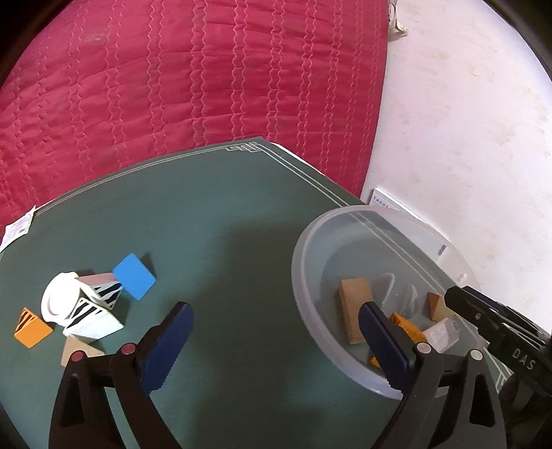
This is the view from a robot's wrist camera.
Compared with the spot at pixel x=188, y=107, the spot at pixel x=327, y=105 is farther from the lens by 158 millimeters.
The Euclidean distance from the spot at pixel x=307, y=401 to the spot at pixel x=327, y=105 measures 704 millimeters.
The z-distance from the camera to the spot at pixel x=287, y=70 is 427 millimeters.
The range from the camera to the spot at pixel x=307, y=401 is 121 millimeters.
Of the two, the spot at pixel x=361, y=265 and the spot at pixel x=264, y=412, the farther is the spot at pixel x=361, y=265.
